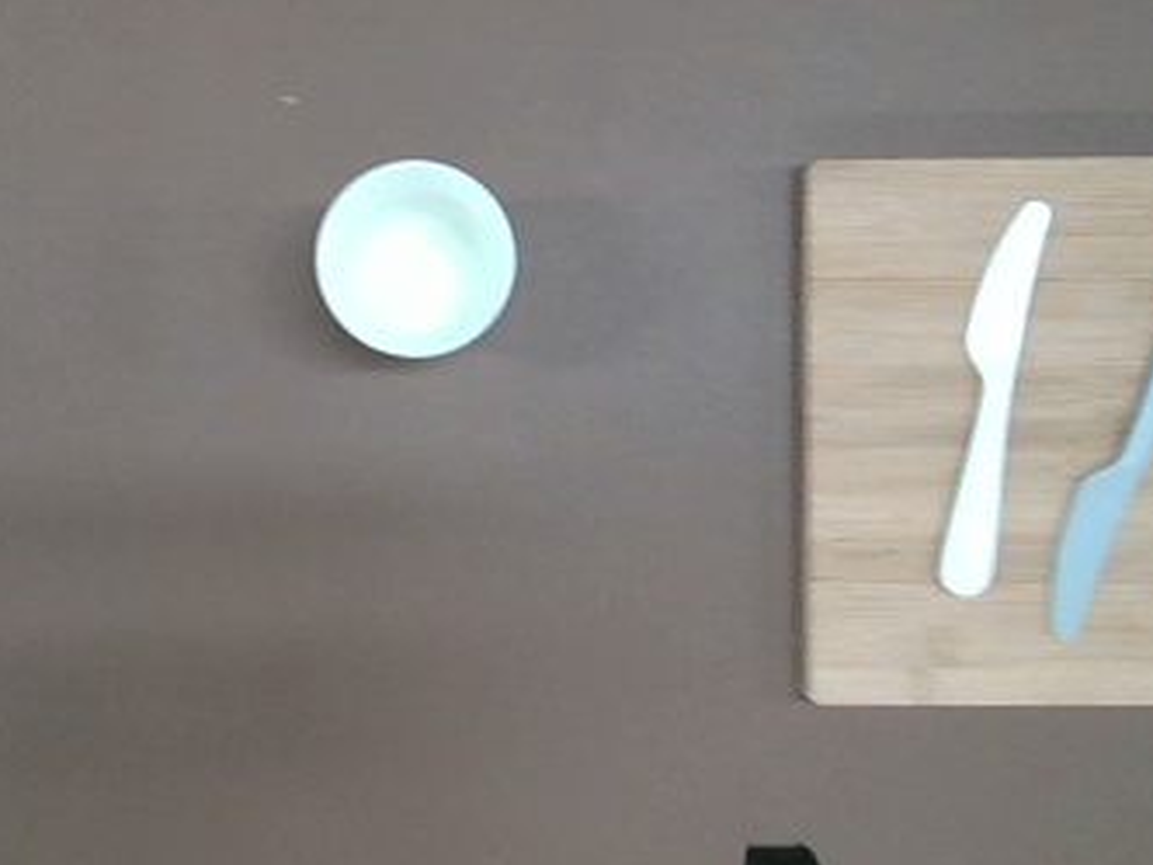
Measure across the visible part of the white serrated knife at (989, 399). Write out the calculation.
True size ≈ 16.7 cm
Edges: (959, 592), (1019, 211)
Apparent size = √((1019 − 959)² + (592 − 211)²) = 386 px
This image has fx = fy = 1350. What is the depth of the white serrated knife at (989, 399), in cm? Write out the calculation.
Depth = focal length × true size / apparent size = 1350 × 16.7 / 386 = 58.4 cm
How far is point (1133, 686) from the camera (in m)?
0.581
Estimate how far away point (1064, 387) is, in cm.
58.0
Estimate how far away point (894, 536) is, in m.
0.585
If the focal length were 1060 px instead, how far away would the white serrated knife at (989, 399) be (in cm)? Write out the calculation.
Depth = focal length × true size / apparent size = 1060 × 16.7 / 386 = 45.9 cm
